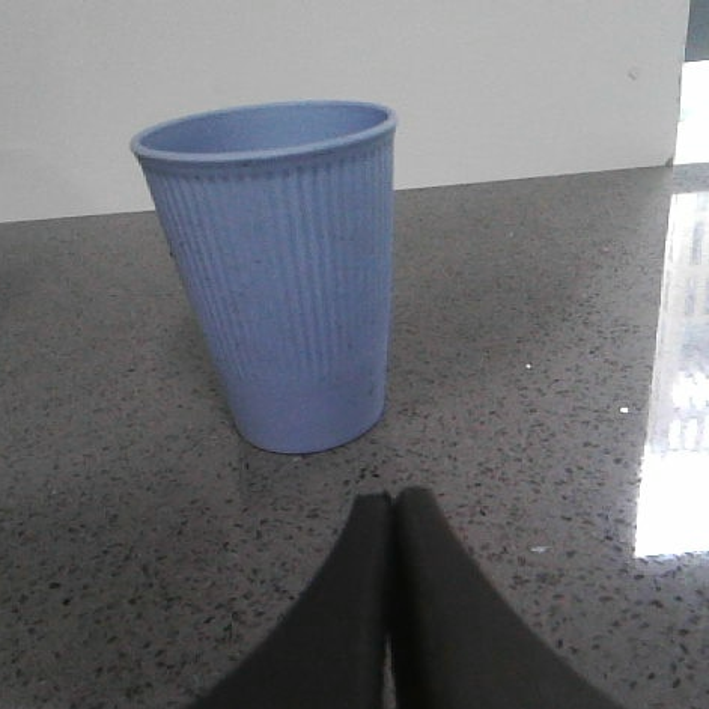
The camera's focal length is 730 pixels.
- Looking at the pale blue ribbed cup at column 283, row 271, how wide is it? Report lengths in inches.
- 2.7 inches
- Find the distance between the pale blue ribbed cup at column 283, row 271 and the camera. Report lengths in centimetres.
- 21.8 centimetres
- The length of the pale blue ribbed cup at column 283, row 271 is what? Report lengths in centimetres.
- 12.6 centimetres
